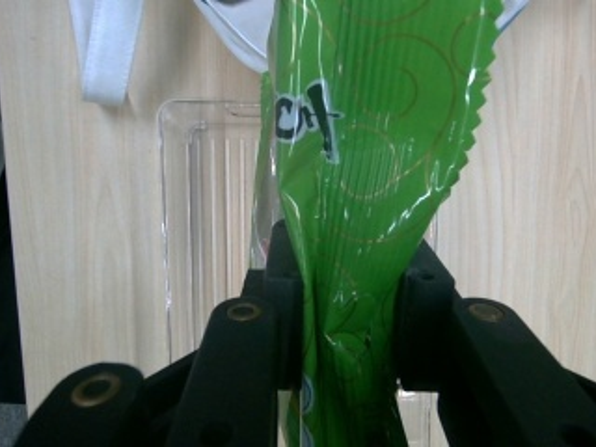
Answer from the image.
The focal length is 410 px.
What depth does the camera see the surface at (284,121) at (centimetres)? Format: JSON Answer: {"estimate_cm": 7.3}
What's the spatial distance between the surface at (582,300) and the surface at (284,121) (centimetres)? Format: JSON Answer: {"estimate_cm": 36.7}
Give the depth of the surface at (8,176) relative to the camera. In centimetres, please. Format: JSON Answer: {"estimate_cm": 28.3}
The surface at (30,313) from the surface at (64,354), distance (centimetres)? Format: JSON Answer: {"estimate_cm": 3.8}
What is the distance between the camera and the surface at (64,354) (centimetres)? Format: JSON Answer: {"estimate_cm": 29.7}
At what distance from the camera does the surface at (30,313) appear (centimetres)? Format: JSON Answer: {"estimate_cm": 29.3}
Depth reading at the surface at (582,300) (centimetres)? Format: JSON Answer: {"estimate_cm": 33.6}
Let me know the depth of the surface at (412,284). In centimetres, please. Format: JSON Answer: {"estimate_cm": 7.6}
